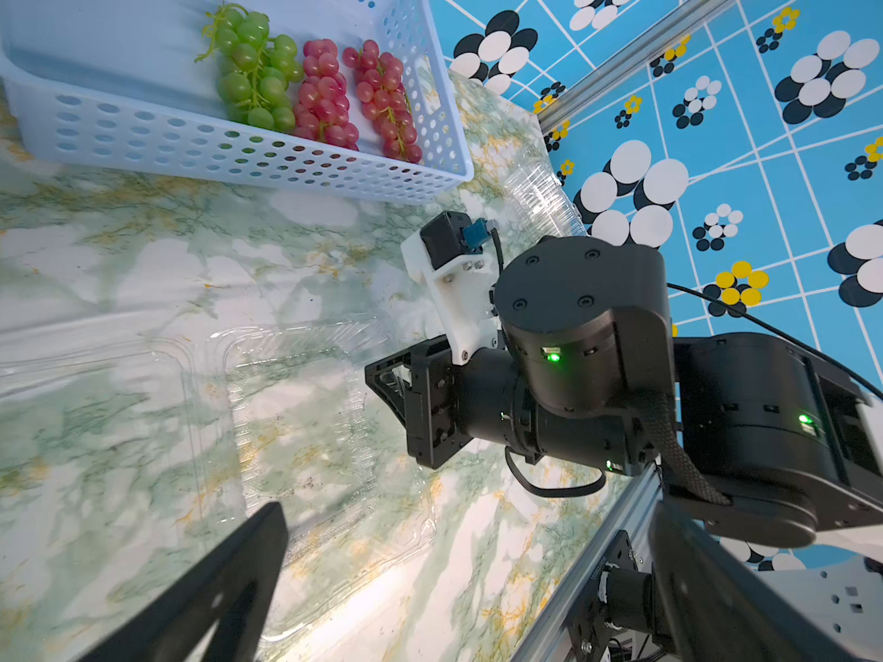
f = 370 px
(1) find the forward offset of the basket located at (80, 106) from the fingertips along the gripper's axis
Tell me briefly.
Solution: Looks like 15.3 centimetres.
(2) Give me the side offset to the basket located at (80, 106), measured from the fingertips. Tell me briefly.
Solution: That's 19.7 centimetres to the left.
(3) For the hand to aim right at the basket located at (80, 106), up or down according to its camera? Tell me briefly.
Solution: Nudge it up.
